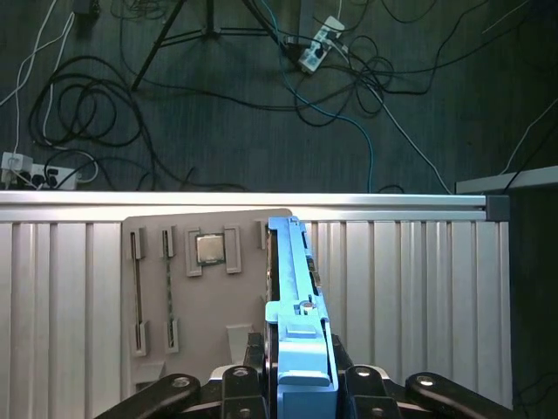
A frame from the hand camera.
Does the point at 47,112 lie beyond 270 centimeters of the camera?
No.
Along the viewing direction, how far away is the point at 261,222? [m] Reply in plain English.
The point at 261,222 lies at roughly 0.409 meters from the camera.
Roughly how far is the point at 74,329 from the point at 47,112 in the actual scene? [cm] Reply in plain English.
The distance of the point at 74,329 from the point at 47,112 is about 108.5 centimeters.
